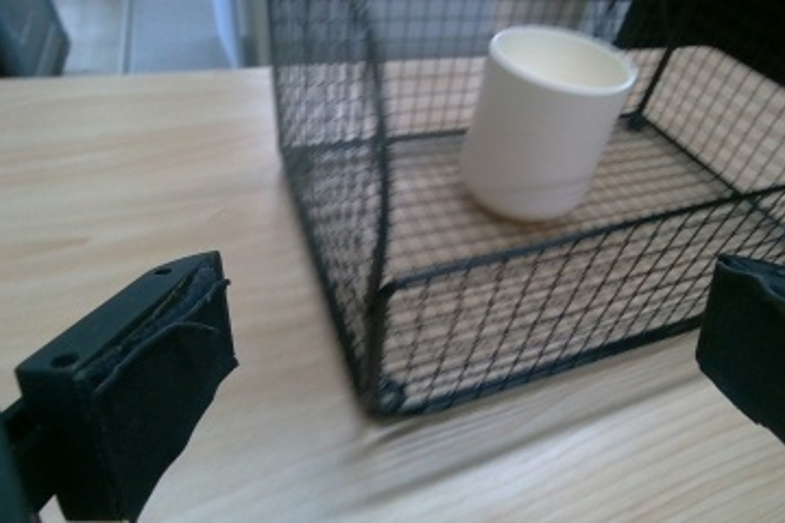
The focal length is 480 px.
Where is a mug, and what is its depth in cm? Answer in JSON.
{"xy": [541, 120], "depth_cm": 24.2}
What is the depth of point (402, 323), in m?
0.237
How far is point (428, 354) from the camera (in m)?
0.234
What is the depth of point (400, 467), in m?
0.197
